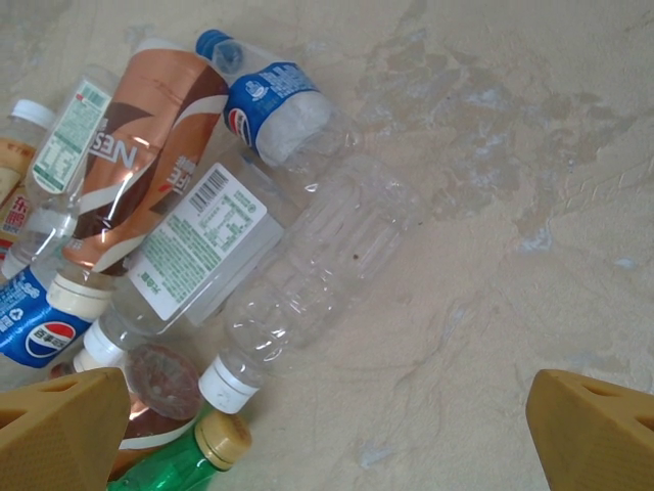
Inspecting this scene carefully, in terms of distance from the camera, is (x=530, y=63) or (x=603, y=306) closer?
(x=603, y=306)

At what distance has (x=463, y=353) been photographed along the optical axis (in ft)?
0.78

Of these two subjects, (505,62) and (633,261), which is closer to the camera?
(633,261)

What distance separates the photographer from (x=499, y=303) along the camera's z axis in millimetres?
239

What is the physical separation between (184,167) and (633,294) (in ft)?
0.88

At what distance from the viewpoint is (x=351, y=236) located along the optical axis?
210 mm

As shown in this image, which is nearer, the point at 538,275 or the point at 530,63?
the point at 538,275

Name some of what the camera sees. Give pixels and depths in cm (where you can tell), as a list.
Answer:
- green bottle (175, 465): 21.5 cm
- blue-labelled bottle (271, 97): 25.3 cm
- brown coffee bottle (144, 153): 21.9 cm
- clear ribbed bottle (318, 277)
- Pepsi bottle (41, 322): 24.6 cm

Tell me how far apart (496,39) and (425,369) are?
22.8 centimetres

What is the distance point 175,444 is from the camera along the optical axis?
22.1 centimetres

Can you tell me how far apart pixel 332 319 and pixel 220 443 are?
0.09 meters

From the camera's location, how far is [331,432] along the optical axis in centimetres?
24.6

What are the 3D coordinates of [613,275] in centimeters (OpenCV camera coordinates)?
(16.5, 1.9, 22.8)

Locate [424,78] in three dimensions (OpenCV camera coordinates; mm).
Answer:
(71, -116, 283)

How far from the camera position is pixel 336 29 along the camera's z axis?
1.016ft

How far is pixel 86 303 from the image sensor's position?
0.748 feet

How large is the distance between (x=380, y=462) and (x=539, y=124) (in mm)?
232

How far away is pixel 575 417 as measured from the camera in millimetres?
76
